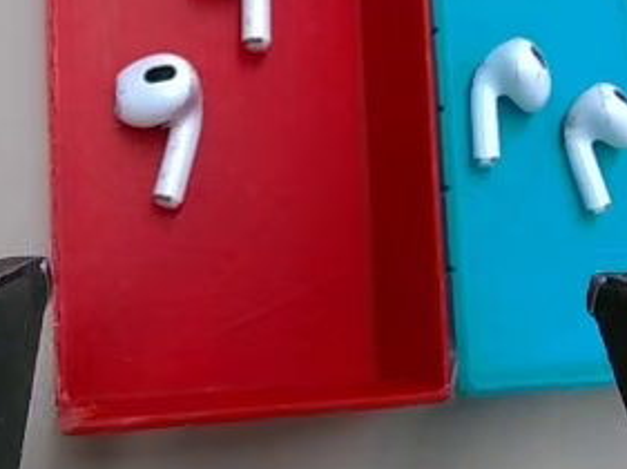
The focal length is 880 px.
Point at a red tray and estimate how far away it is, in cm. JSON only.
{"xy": [282, 295], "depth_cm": 18.7}
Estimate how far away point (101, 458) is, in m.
0.175
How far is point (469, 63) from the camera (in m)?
0.206
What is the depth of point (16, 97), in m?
0.180
